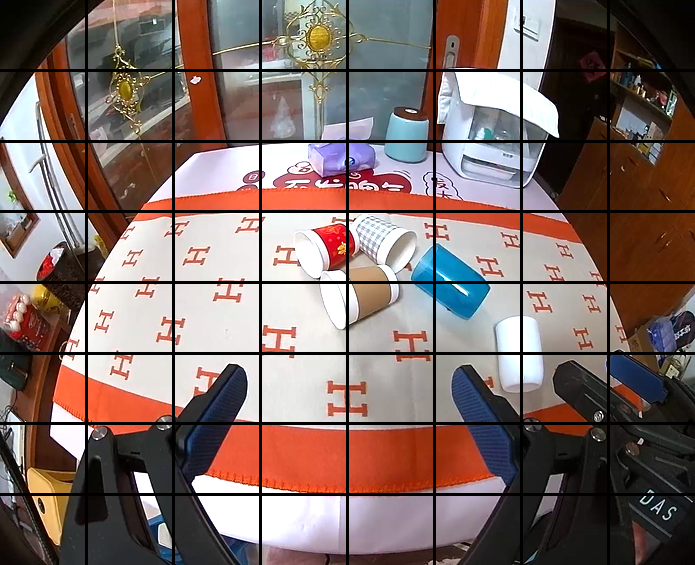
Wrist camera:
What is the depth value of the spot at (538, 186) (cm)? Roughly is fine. Somewhere near 63 cm.
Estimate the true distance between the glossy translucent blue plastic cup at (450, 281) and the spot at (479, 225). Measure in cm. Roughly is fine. 23 cm
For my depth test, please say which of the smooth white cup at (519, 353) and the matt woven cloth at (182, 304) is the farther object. The more distant is the matt woven cloth.
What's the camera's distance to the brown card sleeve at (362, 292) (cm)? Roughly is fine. The brown card sleeve at (362, 292) sits about 31 cm away.
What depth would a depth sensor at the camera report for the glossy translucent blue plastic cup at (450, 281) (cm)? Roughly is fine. Estimated at 33 cm.
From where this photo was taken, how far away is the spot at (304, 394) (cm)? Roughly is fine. I'd estimate 29 cm.
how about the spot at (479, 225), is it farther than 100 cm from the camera No.
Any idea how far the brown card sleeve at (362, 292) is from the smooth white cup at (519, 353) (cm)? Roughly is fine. About 21 cm.
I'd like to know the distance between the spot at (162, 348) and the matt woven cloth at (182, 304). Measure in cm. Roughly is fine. My estimate is 8 cm.
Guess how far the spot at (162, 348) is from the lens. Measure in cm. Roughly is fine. Estimated at 31 cm.
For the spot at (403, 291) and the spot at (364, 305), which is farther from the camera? It would be the spot at (403, 291).
